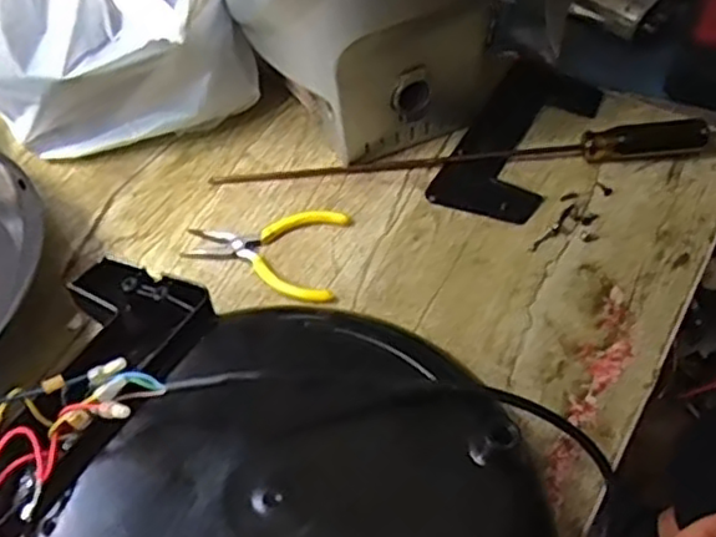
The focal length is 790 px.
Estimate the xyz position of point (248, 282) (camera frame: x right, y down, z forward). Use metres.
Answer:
(-0.082, 0.011, 0.587)

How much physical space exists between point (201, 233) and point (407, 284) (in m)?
0.17

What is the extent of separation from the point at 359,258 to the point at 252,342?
0.449 ft

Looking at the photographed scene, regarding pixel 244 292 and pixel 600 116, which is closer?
pixel 244 292

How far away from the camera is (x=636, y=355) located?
21.24 inches

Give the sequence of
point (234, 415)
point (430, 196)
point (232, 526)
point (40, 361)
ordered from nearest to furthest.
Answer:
point (232, 526) → point (234, 415) → point (40, 361) → point (430, 196)

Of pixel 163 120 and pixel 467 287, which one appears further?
pixel 163 120

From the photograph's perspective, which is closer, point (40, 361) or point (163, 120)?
point (40, 361)

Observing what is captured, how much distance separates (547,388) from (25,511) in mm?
327

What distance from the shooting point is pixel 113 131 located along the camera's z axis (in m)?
0.65

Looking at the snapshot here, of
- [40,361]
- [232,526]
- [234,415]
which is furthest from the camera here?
[40,361]

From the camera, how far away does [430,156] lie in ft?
2.13

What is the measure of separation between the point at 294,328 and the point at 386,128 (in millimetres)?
215

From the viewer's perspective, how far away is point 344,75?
1.887 feet

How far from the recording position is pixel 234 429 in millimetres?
443

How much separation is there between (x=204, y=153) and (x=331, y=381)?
0.29 m

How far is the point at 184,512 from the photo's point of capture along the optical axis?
411 millimetres

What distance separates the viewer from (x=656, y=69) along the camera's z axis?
0.75 meters

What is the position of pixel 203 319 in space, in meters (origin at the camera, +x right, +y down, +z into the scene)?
(-0.098, 0.033, 0.498)

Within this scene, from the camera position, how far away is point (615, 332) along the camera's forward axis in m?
0.55

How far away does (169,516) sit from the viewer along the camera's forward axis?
16.15 inches

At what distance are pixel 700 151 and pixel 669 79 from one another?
0.367ft

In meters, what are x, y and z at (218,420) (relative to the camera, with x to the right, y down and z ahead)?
(-0.080, 0.088, 0.449)
